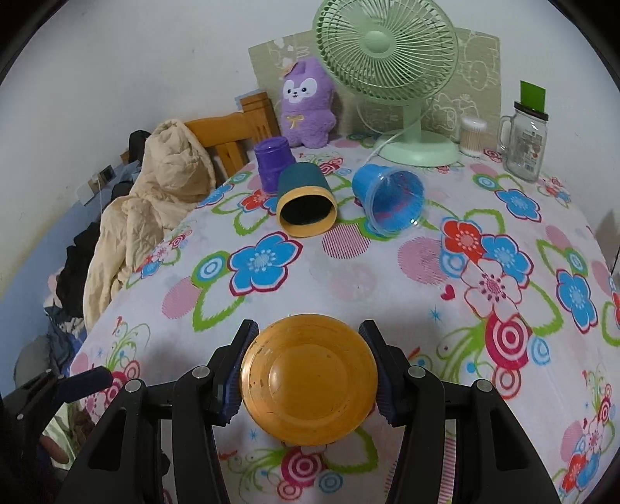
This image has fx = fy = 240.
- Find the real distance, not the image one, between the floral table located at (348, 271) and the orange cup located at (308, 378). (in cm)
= 15.4
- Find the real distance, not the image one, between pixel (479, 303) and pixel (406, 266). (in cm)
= 8.0
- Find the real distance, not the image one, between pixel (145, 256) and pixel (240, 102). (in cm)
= 49.3
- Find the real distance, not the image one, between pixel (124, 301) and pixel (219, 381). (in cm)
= 30.3
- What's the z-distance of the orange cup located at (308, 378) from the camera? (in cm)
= 8.1
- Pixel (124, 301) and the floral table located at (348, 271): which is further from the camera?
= pixel (124, 301)
